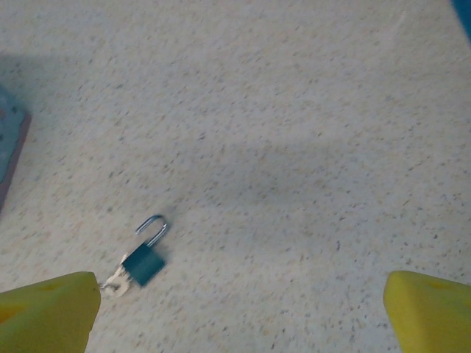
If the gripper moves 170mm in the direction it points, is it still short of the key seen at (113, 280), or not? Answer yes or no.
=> no
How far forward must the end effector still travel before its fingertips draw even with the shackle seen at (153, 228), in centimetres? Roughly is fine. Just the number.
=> 13
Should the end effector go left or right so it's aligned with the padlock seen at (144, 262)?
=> left
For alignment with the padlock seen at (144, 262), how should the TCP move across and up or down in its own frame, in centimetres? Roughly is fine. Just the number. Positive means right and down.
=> -7, 8
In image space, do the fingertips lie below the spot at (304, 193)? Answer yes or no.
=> yes
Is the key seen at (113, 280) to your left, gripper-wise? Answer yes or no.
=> yes
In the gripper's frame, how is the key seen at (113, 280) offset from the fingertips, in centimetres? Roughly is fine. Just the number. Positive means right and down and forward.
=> -10, 9, 9
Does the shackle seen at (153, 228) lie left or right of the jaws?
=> left
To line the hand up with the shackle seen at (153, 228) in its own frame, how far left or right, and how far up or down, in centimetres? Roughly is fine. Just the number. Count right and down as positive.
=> -7, 7
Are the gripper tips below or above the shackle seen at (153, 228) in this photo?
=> below
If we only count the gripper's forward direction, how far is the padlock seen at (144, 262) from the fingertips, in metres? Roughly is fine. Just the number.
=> 0.10
